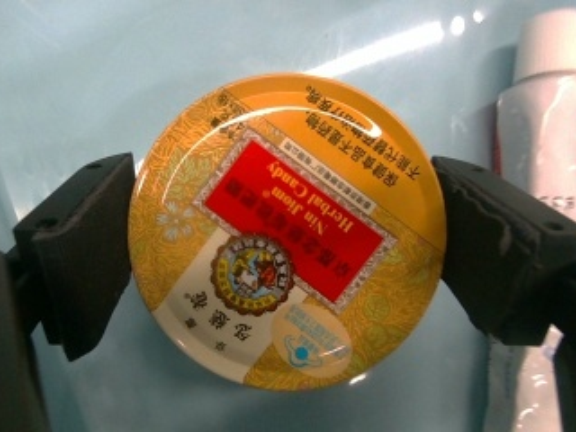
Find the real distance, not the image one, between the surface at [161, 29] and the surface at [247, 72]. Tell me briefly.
A string stretched from the surface at [161, 29] to the surface at [247, 72] would measure 28 mm.
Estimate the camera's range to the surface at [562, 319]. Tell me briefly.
The surface at [562, 319] has a depth from the camera of 68 mm.
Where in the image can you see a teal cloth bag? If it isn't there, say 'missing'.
missing
